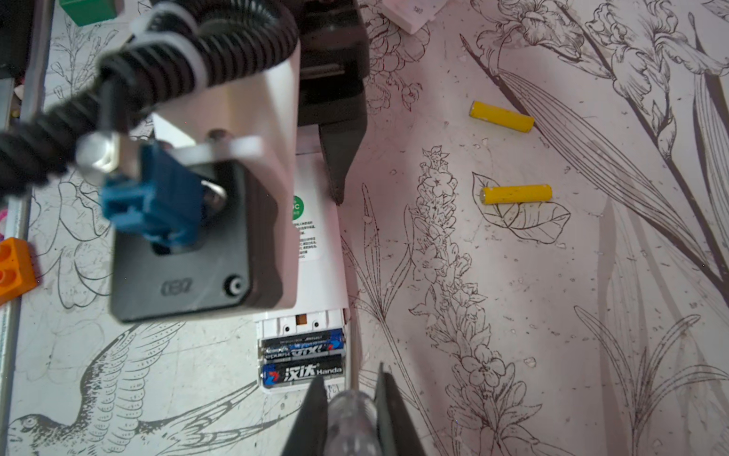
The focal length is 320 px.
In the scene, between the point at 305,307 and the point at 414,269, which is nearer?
the point at 305,307

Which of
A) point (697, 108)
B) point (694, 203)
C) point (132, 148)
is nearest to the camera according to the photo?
point (132, 148)

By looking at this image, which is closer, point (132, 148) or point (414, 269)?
point (132, 148)

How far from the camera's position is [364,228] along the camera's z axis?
0.678 ft

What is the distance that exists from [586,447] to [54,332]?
0.996 ft

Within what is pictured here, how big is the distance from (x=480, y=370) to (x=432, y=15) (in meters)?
0.253

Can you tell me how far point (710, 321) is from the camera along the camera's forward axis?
0.656 ft

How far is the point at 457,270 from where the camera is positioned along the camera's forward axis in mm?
202

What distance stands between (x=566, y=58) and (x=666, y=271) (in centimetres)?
16.0

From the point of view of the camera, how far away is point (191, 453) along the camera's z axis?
168mm

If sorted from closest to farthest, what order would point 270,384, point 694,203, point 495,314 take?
point 270,384 → point 495,314 → point 694,203

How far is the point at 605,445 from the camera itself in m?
0.179

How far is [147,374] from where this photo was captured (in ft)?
0.583

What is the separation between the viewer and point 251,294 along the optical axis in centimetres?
6.5

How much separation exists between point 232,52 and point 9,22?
0.325 m

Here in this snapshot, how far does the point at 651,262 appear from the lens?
0.686 feet

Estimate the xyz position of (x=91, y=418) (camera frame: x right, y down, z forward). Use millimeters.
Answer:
(-149, 97, 170)

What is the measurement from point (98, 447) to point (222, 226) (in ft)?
0.608

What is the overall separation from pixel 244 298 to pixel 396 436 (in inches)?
1.57

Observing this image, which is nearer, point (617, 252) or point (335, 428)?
point (335, 428)

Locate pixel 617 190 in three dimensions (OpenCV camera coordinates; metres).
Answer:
(0.170, -0.024, 0.223)

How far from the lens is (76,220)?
20.1 cm

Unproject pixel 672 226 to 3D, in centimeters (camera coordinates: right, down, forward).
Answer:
(19.8, -0.1, 21.7)
